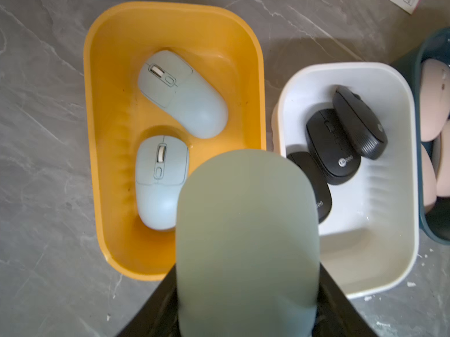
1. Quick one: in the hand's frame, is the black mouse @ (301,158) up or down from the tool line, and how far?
The up/down move of the end effector in its own frame that lines it up with the black mouse @ (301,158) is 2.3 cm down.
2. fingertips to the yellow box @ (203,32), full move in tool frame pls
In the end effector's frame, the offset from the fingertips to the yellow box @ (203,32) is 4.2 cm to the left, 10.8 cm up and 18.5 cm forward.
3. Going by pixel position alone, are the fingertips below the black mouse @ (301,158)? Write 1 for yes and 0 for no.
1.
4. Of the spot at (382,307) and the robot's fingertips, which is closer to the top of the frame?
The robot's fingertips are nearer the top of the frame than the spot at (382,307).
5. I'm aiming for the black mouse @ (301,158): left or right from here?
Pretty sure it's right.
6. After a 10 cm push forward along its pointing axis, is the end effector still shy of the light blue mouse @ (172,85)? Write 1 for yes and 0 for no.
1
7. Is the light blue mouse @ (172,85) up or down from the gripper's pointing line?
For pointing at the light blue mouse @ (172,85), the required vertical shift in the gripper's own frame is up.
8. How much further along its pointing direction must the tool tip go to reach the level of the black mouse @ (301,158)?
Roughly 15.8 cm.
